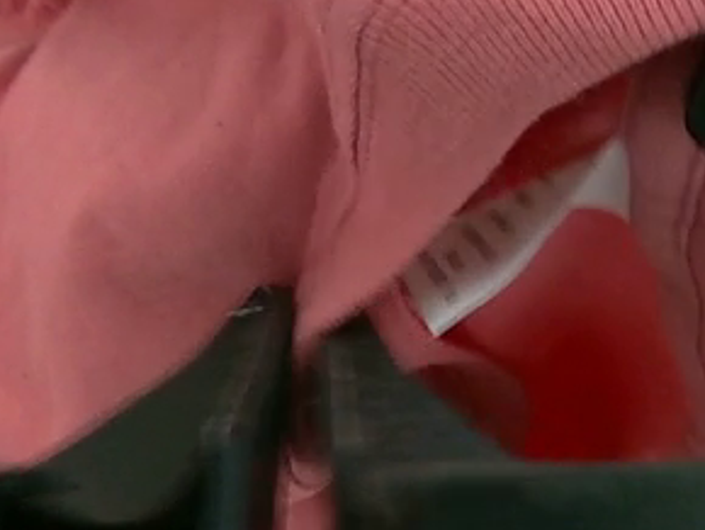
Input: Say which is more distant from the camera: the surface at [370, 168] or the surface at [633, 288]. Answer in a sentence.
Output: That would be the surface at [633, 288].
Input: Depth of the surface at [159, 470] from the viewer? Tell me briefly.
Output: 7.9 centimeters or so.
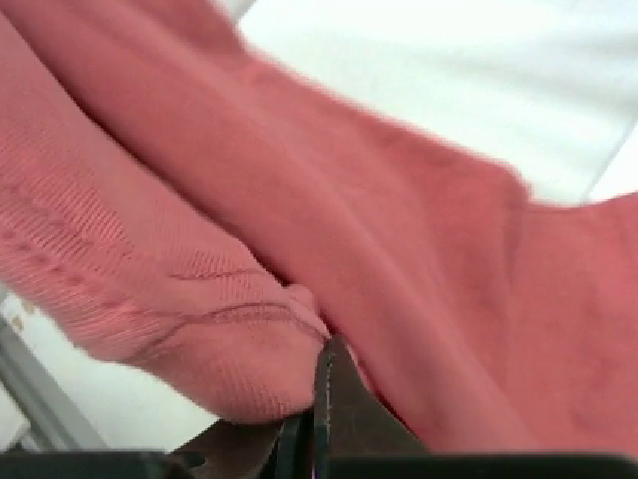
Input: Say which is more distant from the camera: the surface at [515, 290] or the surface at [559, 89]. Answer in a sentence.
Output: That would be the surface at [559, 89].
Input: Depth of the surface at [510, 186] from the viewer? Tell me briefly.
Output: 37.7 centimeters or so.
